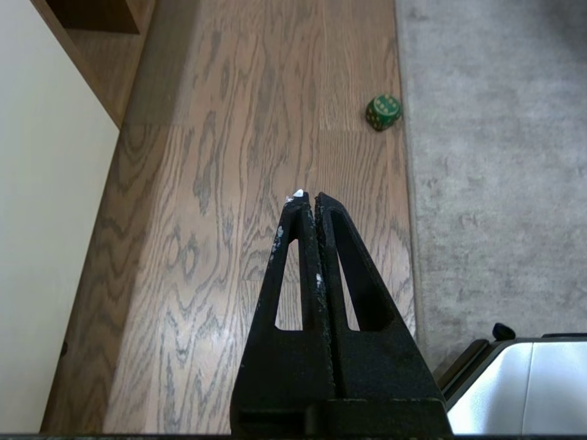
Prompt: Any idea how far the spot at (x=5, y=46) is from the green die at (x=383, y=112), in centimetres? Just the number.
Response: 57.8

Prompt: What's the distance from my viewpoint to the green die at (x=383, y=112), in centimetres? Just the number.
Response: 74.4

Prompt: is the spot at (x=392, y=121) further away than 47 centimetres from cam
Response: yes

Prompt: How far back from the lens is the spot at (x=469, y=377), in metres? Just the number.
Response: 0.408

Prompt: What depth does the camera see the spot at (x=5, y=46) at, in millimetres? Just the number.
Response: 364

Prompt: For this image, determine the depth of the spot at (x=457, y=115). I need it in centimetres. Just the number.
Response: 79.4

